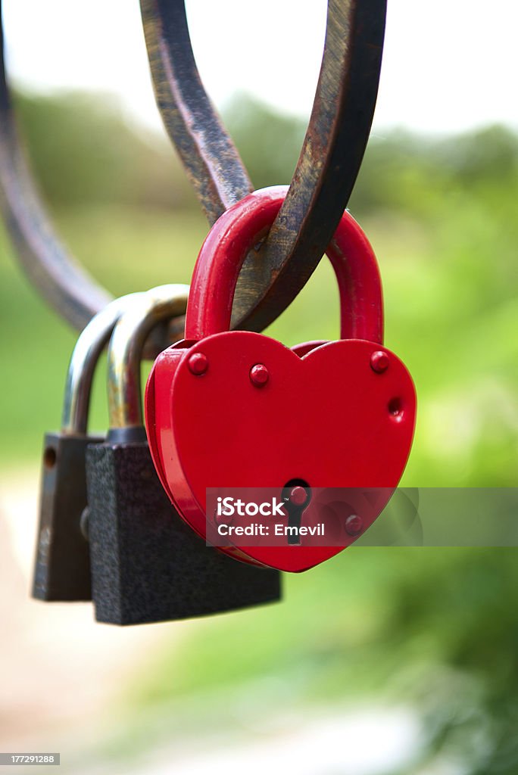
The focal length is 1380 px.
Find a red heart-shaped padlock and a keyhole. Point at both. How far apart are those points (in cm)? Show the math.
Red heart-shaped padlock: at (279, 392), depth ≈ 27.7 cm
Keyhole: at (295, 506), depth ≈ 27.9 cm
Gap across the image ≈ 2.3 cm
Depth gap = 27.9 - 27.7 = 0.2 cm
Straight-line distance = √(gap across the image² + depth gap²) = √(2.3² + 0.2²) = 2.3 cm
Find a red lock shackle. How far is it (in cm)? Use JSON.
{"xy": [241, 242], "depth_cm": 28.1}
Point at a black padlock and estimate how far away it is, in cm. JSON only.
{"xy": [144, 511], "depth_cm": 32.1}
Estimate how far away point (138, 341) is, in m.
0.33
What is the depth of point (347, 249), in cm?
30.4
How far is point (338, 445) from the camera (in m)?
0.28
